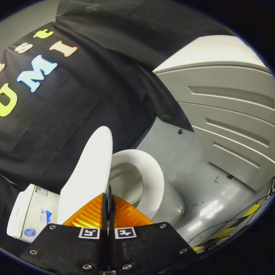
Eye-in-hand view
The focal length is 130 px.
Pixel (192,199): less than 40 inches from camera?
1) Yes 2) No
1
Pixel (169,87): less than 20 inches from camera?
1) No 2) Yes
2
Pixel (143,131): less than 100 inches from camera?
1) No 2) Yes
2
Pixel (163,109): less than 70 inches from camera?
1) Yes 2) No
1
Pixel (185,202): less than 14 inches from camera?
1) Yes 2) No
2
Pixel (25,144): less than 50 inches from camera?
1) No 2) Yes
2
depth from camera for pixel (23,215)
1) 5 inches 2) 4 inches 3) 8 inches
3
